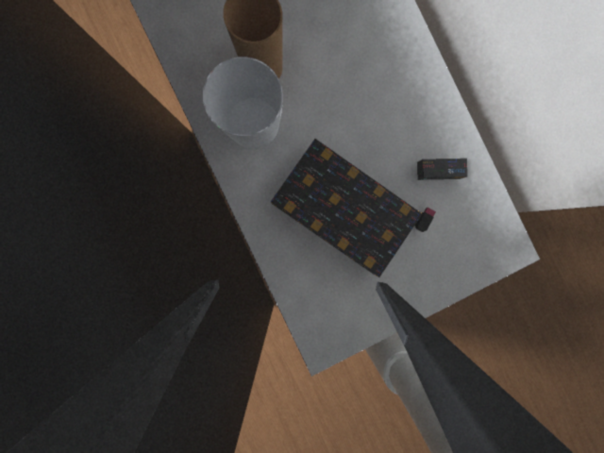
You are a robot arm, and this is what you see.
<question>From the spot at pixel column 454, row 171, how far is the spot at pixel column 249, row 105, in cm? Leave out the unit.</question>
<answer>44</answer>
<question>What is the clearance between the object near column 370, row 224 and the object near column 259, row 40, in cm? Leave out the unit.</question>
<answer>15</answer>
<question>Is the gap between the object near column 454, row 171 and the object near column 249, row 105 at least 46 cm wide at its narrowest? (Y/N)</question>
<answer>N.</answer>
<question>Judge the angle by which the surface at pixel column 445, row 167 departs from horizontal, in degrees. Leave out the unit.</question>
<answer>0</answer>
